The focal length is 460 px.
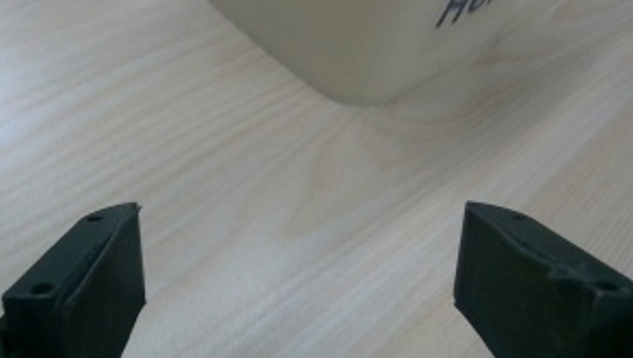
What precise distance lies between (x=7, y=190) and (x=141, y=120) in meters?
0.063

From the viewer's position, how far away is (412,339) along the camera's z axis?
0.163 m

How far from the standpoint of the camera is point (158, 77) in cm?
22.4

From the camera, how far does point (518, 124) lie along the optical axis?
24.6 centimetres

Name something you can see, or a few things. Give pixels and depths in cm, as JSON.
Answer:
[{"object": "bin", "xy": [348, 9], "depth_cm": 20.1}]

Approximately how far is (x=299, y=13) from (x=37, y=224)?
146mm

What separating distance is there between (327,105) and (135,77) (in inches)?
3.76

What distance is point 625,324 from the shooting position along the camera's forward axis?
0.069 metres

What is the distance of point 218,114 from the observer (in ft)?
0.707

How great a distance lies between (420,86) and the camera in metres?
0.252

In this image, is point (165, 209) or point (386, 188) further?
point (386, 188)

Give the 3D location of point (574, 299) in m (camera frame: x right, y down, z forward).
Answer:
(0.038, 0.018, 0.071)

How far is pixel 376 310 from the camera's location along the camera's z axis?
0.168 m

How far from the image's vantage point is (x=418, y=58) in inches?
9.04

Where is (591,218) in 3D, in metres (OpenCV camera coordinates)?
(0.119, 0.018, 0.215)

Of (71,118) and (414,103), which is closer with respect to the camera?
(71,118)

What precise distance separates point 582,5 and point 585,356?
0.330 m

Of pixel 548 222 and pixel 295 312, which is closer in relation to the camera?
pixel 295 312
